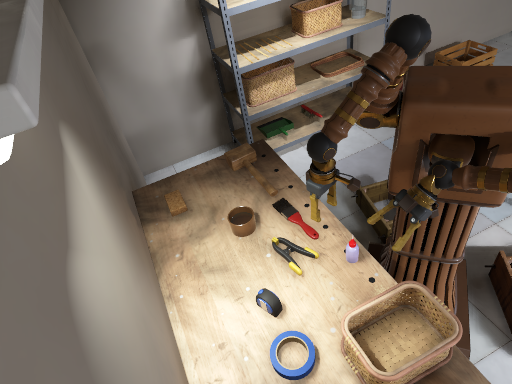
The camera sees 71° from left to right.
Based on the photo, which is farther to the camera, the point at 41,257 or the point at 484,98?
the point at 484,98

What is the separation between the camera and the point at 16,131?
0.220 metres

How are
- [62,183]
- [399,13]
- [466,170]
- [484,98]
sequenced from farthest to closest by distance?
[399,13] > [484,98] > [466,170] > [62,183]

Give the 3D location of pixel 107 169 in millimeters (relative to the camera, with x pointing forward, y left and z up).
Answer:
(1112, 462, 70)

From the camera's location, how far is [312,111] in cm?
292.8

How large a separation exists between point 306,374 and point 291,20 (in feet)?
8.287

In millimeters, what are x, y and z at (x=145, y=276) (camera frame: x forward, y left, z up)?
(961, 297, -227)

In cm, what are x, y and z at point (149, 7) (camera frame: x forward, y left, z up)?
(225.1, 67.0, 116.1)

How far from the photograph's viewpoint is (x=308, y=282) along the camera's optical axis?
1050 mm

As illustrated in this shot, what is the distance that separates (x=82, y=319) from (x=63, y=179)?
0.868 ft

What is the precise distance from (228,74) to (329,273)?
2064mm

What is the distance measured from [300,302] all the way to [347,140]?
6.778 ft

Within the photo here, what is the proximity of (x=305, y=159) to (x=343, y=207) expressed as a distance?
58.3cm

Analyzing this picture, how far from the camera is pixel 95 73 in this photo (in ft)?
7.670

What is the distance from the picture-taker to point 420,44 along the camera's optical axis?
0.751 m

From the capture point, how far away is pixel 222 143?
3066 millimetres

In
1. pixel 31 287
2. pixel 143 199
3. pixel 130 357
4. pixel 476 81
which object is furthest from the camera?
pixel 143 199

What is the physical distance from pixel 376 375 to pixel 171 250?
0.748 metres

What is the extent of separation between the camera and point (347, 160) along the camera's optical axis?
2668 mm

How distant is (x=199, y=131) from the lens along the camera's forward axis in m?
2.906

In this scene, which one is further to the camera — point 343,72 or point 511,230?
point 343,72

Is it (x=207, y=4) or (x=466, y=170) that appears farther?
(x=207, y=4)

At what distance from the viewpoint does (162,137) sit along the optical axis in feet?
9.183
